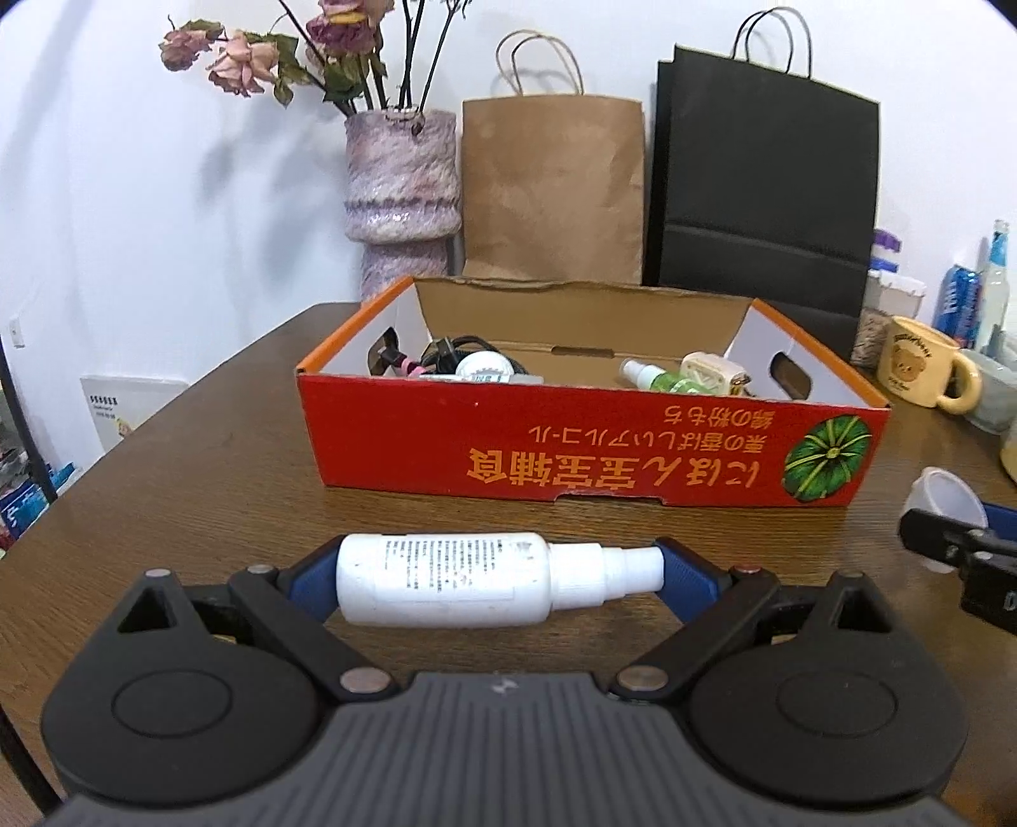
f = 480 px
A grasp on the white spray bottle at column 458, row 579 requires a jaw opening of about 1 in.
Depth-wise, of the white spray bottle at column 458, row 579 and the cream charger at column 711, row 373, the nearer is the white spray bottle.
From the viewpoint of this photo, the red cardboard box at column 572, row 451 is 9 in away.
